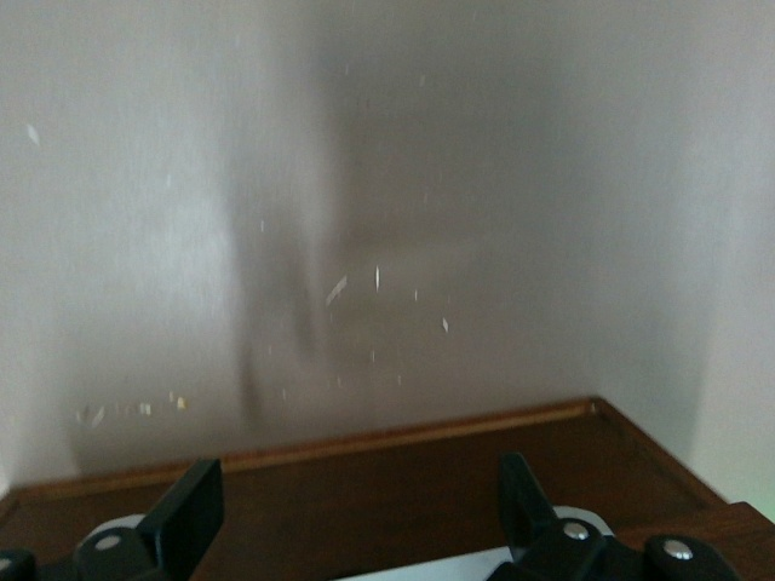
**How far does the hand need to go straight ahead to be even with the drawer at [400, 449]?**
roughly 9.7 cm

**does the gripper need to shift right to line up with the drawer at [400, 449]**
yes

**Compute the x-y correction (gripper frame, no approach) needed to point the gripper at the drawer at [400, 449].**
right: 1.5 cm / down: 3.3 cm

